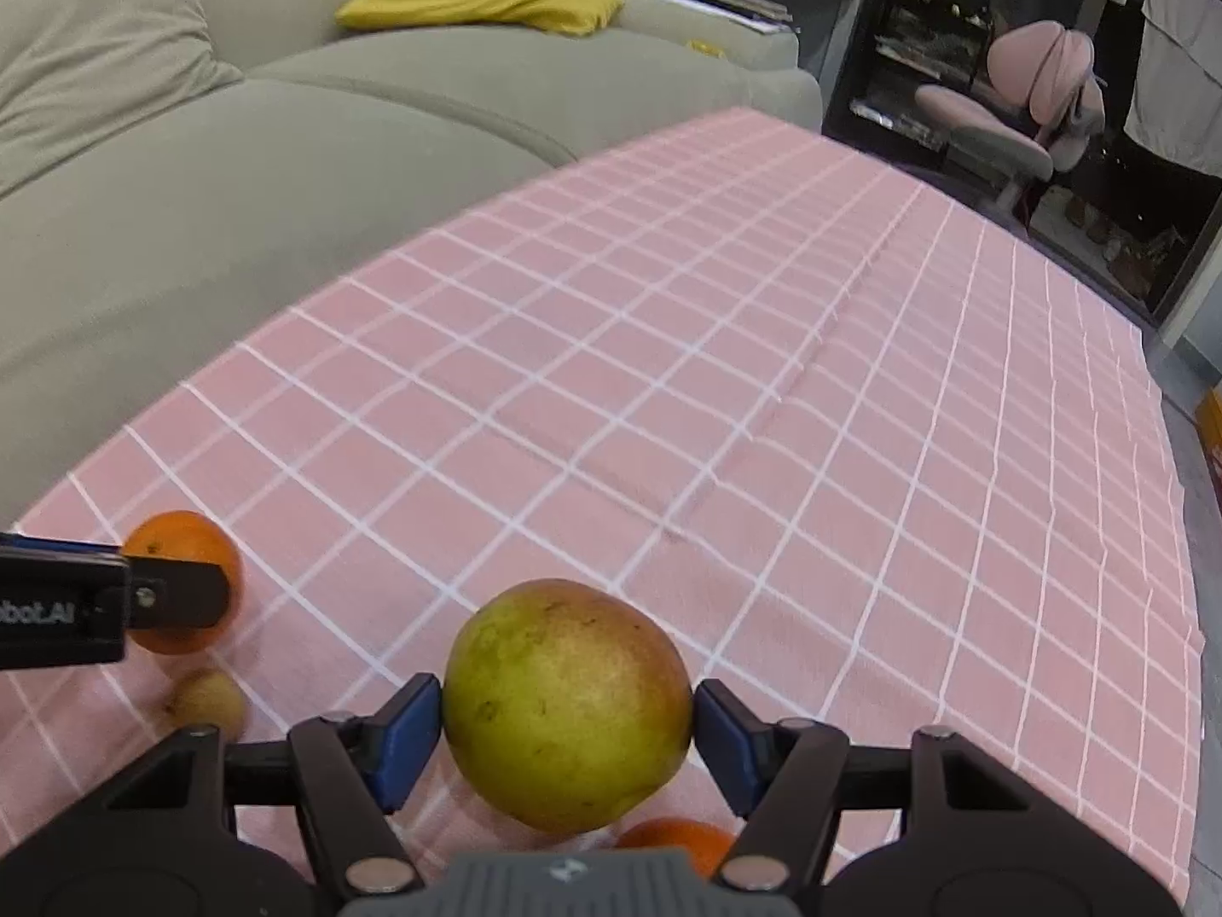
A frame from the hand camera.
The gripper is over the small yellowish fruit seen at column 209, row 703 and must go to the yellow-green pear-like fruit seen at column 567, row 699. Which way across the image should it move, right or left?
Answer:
Right
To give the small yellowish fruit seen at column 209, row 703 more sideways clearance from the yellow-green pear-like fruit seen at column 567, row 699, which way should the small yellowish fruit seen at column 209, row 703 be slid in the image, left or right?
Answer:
Left
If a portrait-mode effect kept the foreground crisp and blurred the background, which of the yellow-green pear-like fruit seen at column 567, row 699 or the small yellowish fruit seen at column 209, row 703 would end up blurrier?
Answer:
The small yellowish fruit
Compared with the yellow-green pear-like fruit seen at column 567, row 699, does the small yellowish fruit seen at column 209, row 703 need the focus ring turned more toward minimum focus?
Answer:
No
